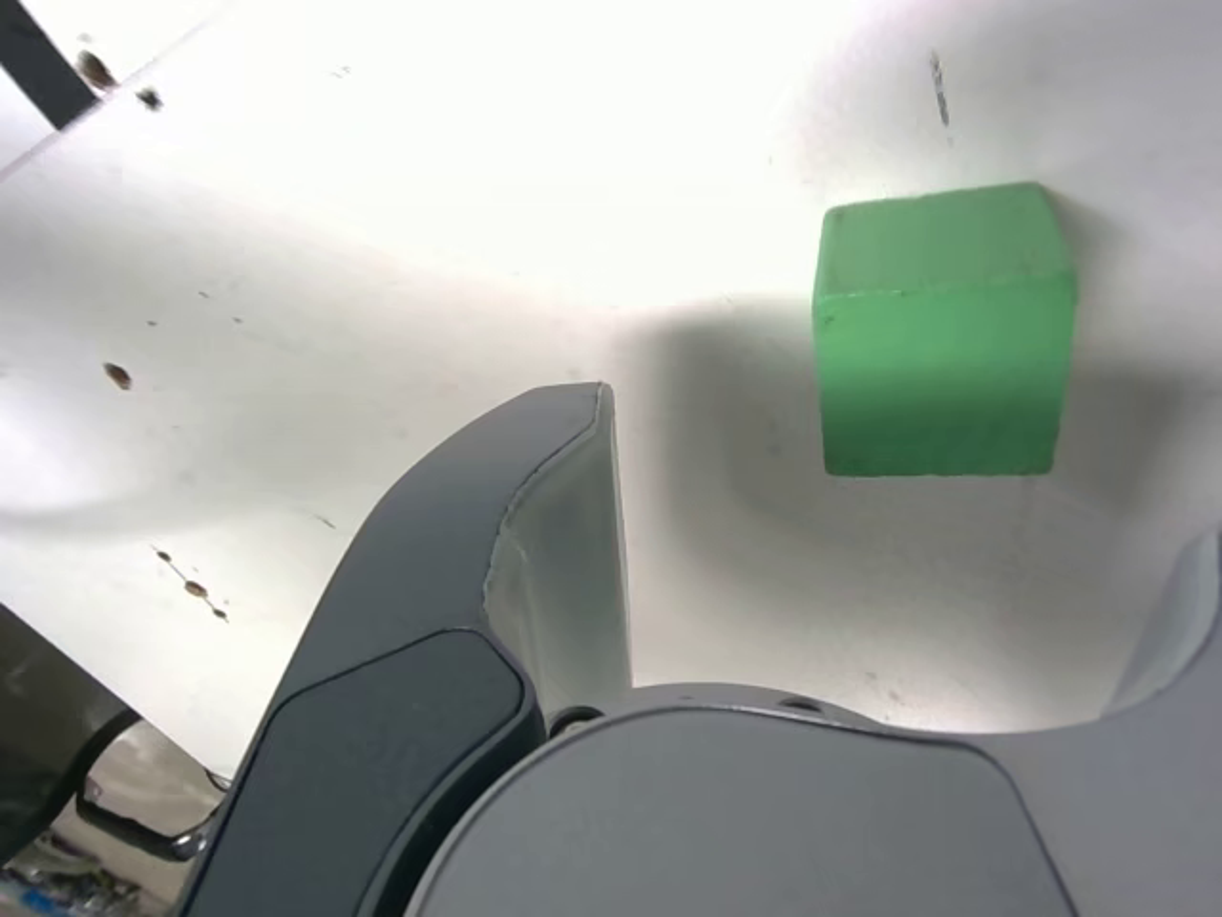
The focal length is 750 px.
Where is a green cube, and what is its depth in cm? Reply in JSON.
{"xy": [940, 329], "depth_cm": 12.2}
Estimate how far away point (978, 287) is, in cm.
11.7
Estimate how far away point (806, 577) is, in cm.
22.4
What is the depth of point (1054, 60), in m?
0.128
